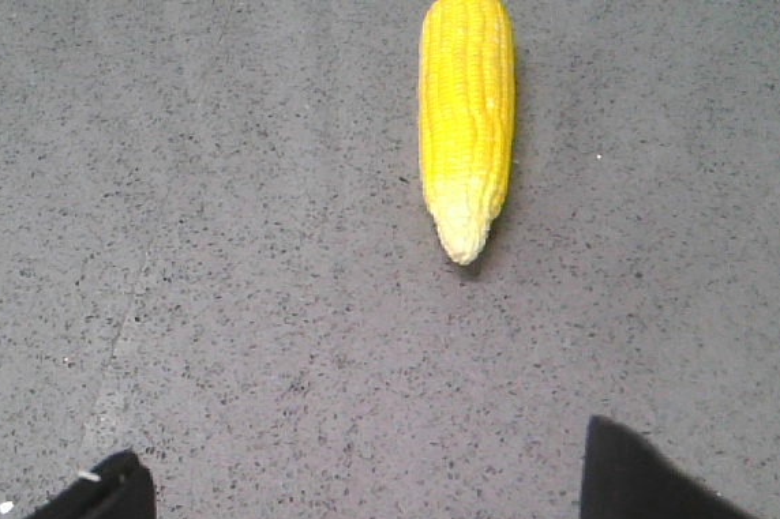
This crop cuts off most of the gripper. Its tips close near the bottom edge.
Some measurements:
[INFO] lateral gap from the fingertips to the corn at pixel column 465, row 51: right by 2.0 inches
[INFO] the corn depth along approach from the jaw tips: 10.9 inches
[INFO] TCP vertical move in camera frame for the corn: up
